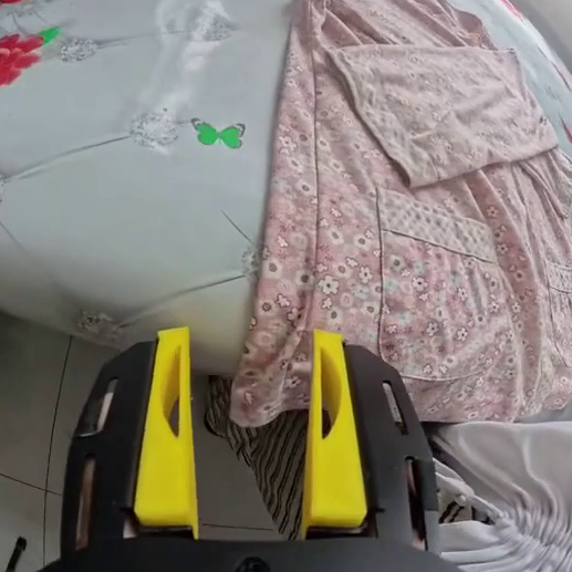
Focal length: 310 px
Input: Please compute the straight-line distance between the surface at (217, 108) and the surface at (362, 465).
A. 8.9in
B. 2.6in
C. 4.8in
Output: A.
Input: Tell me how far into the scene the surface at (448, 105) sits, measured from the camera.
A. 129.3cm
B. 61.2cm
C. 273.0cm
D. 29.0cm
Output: D.
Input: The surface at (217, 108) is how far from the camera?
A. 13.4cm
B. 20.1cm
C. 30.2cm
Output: B.
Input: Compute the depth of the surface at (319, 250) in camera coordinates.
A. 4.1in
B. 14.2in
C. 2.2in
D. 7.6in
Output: D.
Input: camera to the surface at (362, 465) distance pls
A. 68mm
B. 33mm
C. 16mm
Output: A.
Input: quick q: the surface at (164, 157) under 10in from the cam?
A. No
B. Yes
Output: B.
